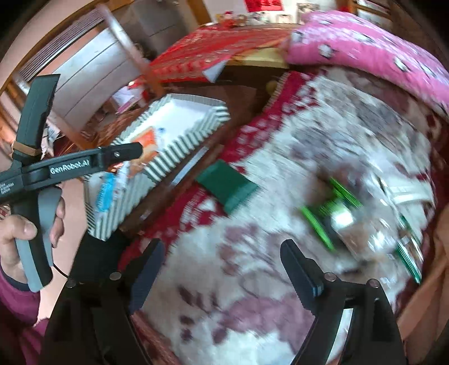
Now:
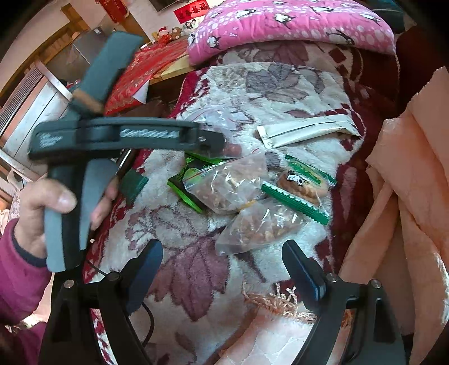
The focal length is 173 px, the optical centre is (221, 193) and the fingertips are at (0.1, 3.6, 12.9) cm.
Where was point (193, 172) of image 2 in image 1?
[339, 209]
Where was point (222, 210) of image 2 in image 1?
[359, 257]
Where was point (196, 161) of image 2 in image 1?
[341, 196]
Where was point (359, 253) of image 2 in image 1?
[414, 306]
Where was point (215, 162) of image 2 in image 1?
[355, 203]
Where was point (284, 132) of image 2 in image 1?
[399, 190]
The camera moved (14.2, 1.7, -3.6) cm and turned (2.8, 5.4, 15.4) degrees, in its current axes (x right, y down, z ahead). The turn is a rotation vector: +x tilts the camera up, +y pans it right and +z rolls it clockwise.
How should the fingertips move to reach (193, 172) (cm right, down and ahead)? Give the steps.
Same point in image 1: (339, 209)
Lens distortion: too large to triangulate
Depth ~ 18.9 cm
Right of the camera = (x - centre x) * depth / focal length = (193 - 221) * 18.9 / 173 = -3.1 cm
Down from the camera = (y - centre y) * depth / focal length = (172 - 193) * 18.9 / 173 = -2.3 cm
Offset = (right, down, depth) - fingertips = (-3.1, -2.3, 18.9) - (0.1, 3.6, 12.9) = (-3.2, -5.9, 6.0) cm
Between the fingers? no
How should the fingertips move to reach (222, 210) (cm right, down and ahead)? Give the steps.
Same point in image 1: (359, 257)
Lens distortion: too large to triangulate
Depth ~ 17.0 cm
Right of the camera = (x - centre x) * depth / focal length = (222 - 221) * 17.0 / 173 = 0.1 cm
Down from the camera = (y - centre y) * depth / focal length = (210 - 193) * 17.0 / 173 = 1.7 cm
Offset = (right, down, depth) - fingertips = (0.1, 1.7, 17.0) - (0.1, 3.6, 12.9) = (0.0, -1.9, 4.1) cm
Between the fingers? no
